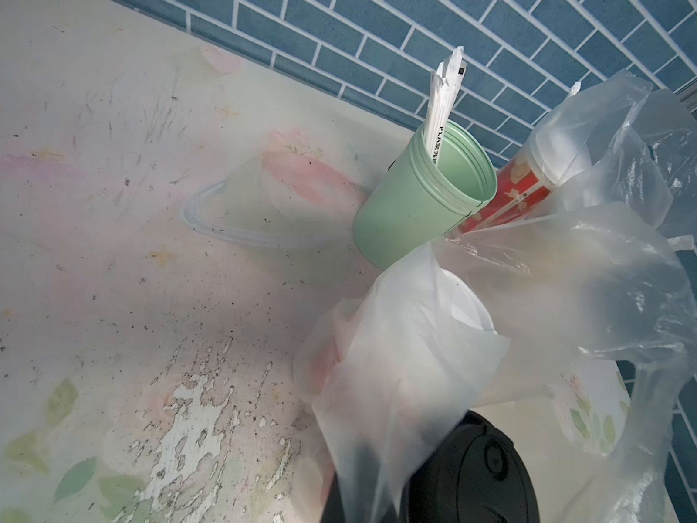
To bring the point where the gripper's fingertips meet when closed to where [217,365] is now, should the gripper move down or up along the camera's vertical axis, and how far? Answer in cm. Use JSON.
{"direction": "down", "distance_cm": 3.7}

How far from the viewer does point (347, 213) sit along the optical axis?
42.7 cm

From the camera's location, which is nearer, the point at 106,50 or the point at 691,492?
the point at 106,50

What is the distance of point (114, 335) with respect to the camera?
0.832ft

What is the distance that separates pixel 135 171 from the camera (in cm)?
32.1

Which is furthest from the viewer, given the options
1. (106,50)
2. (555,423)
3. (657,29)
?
(657,29)

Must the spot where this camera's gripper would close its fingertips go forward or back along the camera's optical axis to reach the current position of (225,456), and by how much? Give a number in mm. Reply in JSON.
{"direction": "forward", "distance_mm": 158}

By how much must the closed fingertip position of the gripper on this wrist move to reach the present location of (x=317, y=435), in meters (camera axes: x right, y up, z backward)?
(-0.034, -0.108, -0.195)

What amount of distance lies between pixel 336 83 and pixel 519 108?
1.217 feet

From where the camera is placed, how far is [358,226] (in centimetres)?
39.9

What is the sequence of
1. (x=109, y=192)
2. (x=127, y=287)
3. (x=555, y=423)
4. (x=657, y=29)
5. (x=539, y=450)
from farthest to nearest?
(x=657, y=29) > (x=555, y=423) > (x=539, y=450) > (x=109, y=192) > (x=127, y=287)

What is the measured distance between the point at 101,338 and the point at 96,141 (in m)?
0.195

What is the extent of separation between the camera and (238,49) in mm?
478

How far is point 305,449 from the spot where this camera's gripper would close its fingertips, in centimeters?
22.3

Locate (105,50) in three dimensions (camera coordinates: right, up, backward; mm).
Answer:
(-283, 229, -366)

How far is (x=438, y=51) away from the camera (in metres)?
0.510

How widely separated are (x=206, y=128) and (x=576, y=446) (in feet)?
2.285

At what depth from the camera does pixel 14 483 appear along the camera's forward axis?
195 mm

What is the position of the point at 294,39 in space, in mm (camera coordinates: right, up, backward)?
(-83, 318, -477)

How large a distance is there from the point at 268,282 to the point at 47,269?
0.182 m

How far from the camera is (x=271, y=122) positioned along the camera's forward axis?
17.08 inches

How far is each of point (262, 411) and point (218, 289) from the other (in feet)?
0.403

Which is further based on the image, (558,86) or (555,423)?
(558,86)

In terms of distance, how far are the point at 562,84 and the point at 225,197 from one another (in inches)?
24.74

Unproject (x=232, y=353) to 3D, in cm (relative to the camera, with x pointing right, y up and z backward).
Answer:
(-11.4, -8.6, -28.7)

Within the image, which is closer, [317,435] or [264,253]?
[317,435]

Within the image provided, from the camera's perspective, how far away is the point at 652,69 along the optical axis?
0.537 meters
